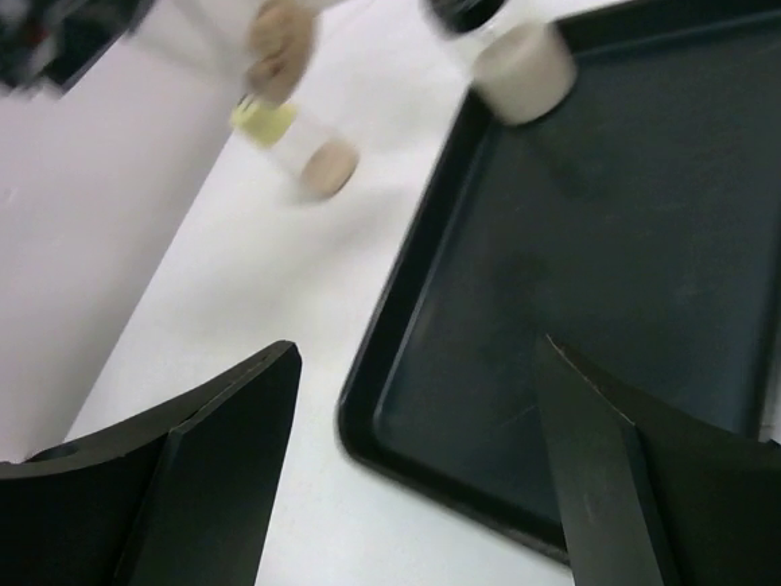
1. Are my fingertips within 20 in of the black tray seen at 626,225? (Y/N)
Y.
